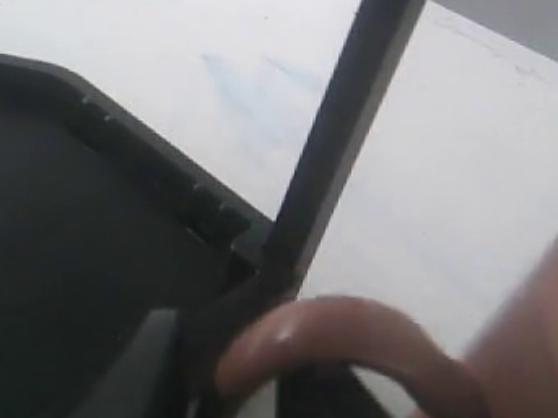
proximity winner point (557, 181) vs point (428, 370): point (428, 370)
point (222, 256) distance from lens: 21.7 centimeters
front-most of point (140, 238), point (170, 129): point (140, 238)
